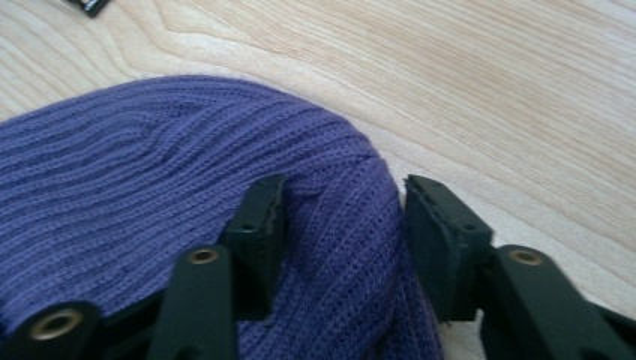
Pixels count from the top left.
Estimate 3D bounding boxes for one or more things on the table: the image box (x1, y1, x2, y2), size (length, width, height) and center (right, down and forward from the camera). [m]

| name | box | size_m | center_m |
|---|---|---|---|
| black plastic part | [405, 176, 494, 321] | [0.042, 0.016, 0.033] | [0.036, 0.017, 0.095] |

